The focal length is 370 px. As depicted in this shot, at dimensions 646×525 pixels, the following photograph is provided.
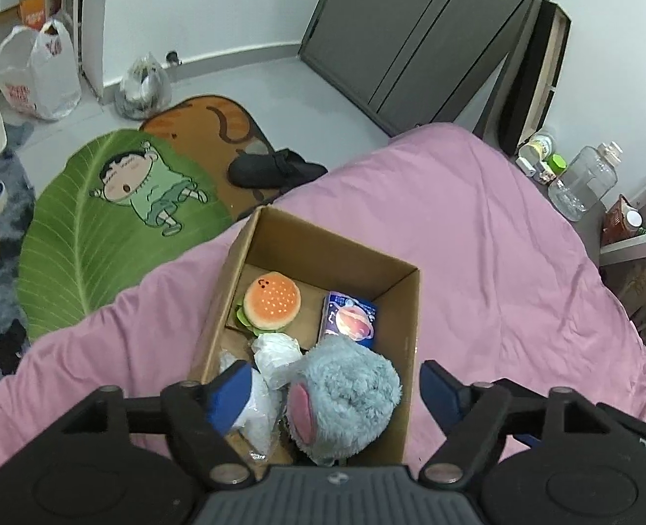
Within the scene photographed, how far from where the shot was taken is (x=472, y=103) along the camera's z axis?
108.4 centimetres

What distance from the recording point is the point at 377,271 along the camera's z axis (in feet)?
1.064

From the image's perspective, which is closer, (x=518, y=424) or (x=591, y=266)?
(x=518, y=424)

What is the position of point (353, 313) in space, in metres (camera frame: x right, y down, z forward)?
(0.029, 0.048, 0.340)

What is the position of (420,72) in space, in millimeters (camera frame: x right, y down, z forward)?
(341, -686, 1151)

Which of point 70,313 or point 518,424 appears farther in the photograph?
point 70,313

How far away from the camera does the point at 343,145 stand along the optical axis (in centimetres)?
123.4

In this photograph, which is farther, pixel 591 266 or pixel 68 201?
pixel 68 201

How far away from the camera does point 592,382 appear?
43.5 cm

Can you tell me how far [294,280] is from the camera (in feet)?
1.162

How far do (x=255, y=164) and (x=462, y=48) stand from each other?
78.3cm

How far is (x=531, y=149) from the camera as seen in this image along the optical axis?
76.7 centimetres

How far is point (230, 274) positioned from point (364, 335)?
141mm

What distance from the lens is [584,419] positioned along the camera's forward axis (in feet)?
0.236

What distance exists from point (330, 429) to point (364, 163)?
388mm

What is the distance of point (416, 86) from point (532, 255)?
3.023 ft

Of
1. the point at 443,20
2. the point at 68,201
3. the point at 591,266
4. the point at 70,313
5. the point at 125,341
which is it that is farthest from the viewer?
the point at 443,20

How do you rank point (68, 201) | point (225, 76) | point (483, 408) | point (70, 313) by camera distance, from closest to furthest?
1. point (483, 408)
2. point (70, 313)
3. point (68, 201)
4. point (225, 76)

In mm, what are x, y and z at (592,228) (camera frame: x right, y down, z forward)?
(701, -99, 764)

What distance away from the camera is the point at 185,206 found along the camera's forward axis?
0.879 m

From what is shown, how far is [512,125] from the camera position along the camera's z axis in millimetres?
728

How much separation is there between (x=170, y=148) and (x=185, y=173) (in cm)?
11.2

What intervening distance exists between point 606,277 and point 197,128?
1399 millimetres
